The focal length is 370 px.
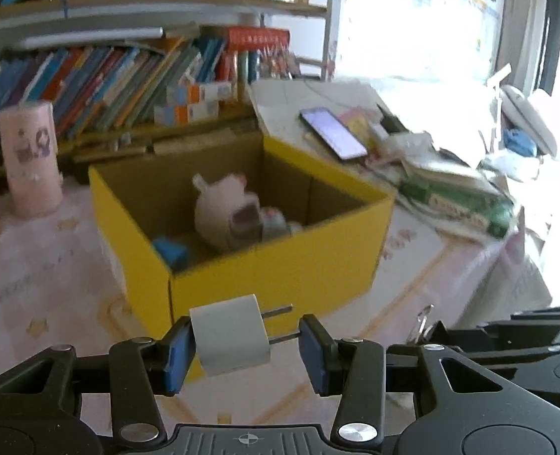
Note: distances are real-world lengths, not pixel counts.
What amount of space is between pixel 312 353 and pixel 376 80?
1.693 m

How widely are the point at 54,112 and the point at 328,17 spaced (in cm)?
71.2

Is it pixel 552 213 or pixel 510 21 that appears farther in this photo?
pixel 510 21

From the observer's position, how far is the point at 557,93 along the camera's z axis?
2919mm

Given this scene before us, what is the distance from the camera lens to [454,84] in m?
2.109

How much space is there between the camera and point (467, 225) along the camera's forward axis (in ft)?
1.814

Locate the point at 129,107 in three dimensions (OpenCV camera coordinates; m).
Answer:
(-0.315, -0.255, 0.715)

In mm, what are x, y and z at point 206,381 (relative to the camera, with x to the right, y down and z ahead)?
(-59, 127, 284)

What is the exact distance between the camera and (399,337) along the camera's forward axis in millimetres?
352

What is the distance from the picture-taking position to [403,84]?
171.3cm

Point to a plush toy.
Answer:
(226, 212)

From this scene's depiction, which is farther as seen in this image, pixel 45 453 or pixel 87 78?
pixel 87 78

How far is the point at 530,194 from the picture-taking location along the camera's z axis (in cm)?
165.1

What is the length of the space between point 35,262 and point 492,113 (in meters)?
2.569

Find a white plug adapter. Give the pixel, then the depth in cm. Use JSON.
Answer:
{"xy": [231, 335], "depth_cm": 12.4}

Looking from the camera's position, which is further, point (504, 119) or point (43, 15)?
point (504, 119)

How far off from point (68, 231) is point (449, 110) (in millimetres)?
2102

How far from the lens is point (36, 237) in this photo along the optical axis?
0.425 meters

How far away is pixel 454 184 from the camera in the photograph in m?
0.609
